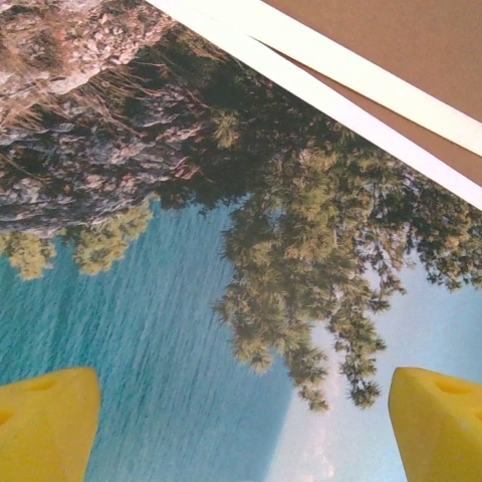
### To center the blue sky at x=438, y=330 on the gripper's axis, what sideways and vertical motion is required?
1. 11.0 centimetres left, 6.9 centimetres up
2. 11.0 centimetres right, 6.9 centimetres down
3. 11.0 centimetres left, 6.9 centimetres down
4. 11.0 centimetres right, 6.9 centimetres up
2.

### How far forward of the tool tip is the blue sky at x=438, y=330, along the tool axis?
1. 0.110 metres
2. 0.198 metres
1.

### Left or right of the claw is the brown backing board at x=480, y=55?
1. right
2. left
1.

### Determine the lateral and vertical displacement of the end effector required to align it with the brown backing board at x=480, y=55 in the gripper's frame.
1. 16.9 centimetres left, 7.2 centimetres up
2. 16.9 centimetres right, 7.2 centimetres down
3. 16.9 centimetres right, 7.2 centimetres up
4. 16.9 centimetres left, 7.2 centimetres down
3.

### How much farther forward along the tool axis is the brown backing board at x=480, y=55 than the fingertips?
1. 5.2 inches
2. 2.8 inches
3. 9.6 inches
3.

